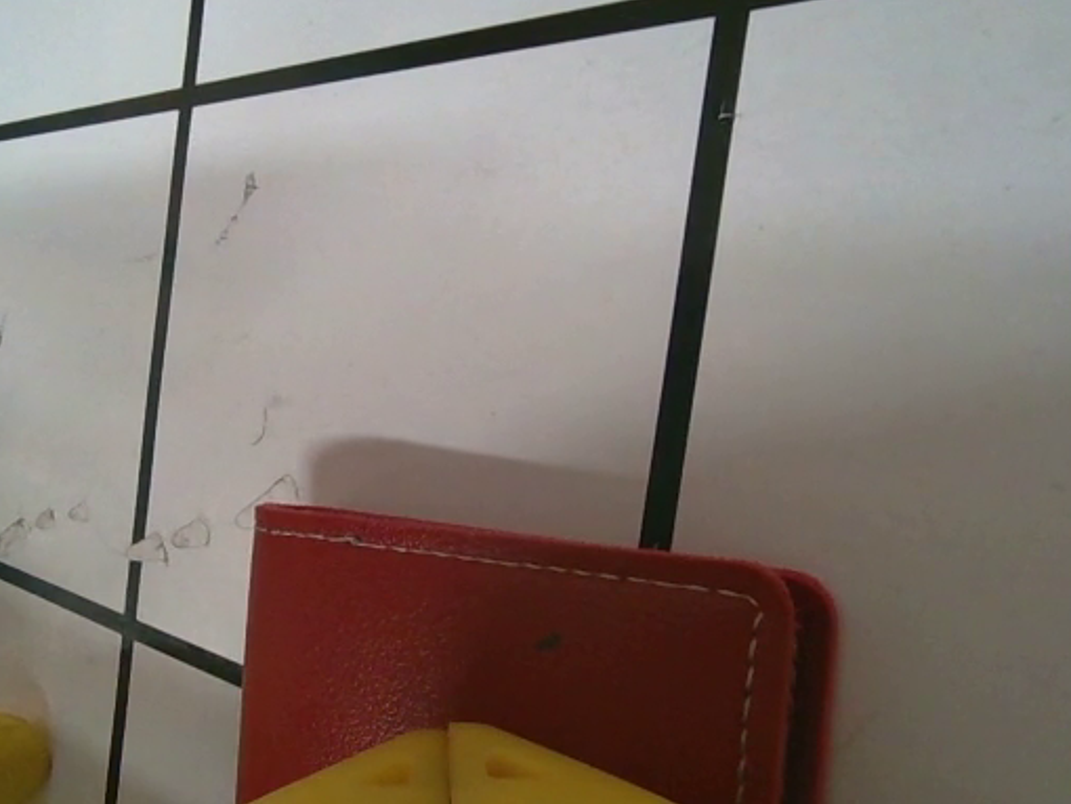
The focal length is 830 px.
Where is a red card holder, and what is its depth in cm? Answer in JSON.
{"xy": [675, 670], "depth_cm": 8.3}
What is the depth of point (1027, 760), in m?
0.077
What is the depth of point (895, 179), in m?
0.084
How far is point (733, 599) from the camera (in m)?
0.080
